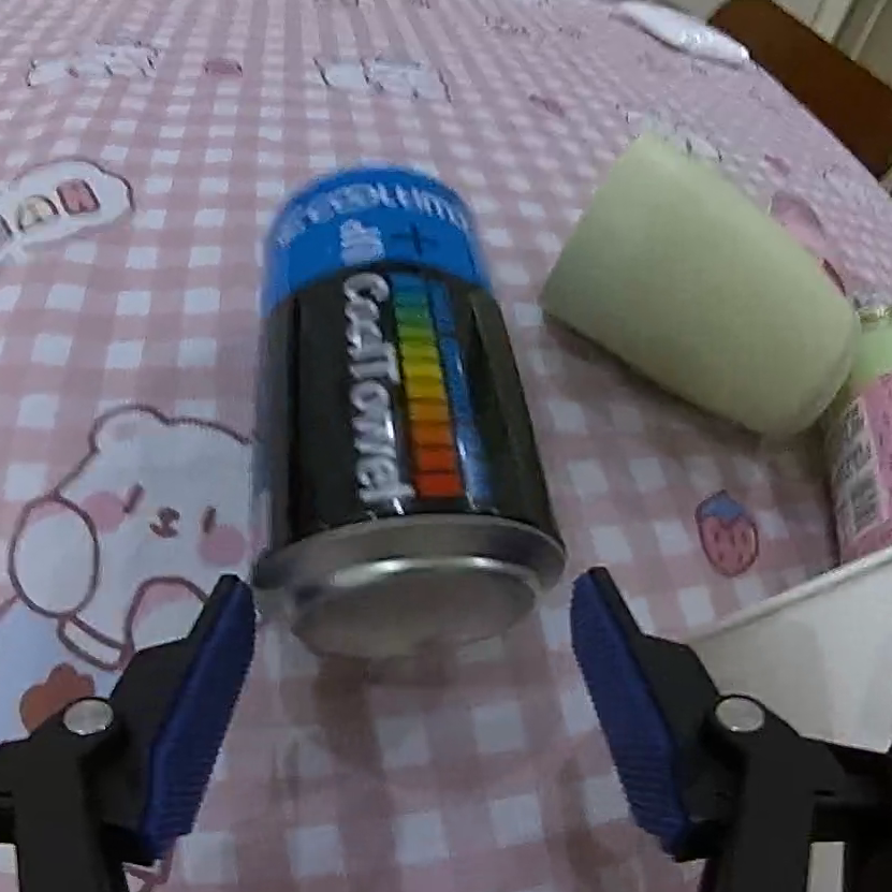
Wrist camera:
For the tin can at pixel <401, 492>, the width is 5.5 cm.
